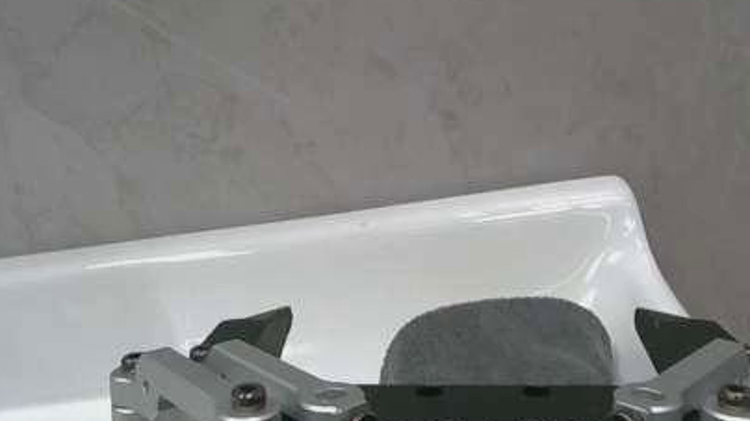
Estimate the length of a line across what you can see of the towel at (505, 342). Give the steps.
Physical size ~ 8.1 cm
Edge pixels: (390, 342), (609, 342)
Apparent size = 609 - 390 = 219 px
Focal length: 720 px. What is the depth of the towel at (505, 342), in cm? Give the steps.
Depth = focal length * physical size / apparent size = 720 * 8.1 / 219 = 26.6 cm
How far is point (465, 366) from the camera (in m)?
0.24
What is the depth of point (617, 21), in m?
0.33
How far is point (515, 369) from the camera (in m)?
0.24
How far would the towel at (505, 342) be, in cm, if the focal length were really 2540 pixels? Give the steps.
Depth = focal length * physical size / apparent size = 2540 * 8.1 / 219 = 93.9 cm
